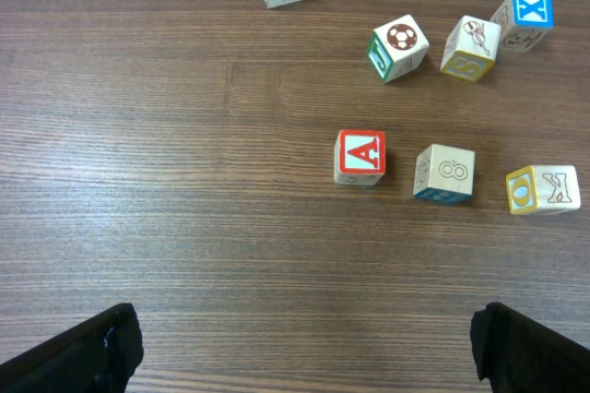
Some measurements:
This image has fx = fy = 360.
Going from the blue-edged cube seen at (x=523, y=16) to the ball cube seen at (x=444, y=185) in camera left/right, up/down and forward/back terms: 0.070 m left, 0.123 m down and 0.029 m back.
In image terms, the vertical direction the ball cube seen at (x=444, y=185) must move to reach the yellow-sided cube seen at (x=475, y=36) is up.
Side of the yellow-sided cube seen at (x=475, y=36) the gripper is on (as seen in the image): left
